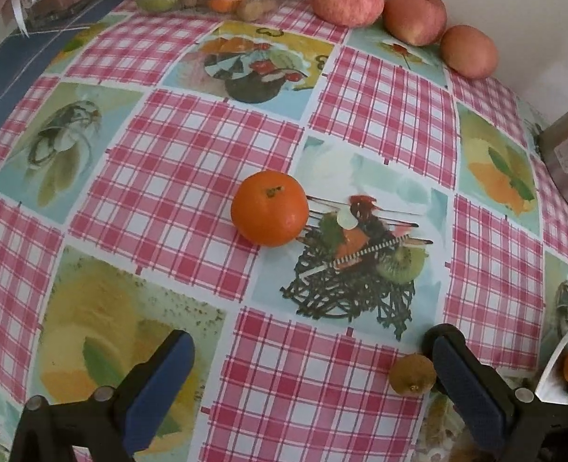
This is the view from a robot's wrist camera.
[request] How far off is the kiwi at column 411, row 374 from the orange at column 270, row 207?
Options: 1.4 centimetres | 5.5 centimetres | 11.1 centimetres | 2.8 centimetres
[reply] 11.1 centimetres
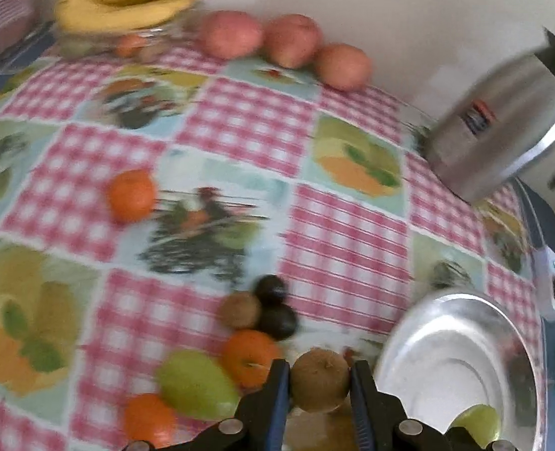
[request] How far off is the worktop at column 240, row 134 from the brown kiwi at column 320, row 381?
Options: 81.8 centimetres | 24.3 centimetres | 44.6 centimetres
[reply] 24.3 centimetres
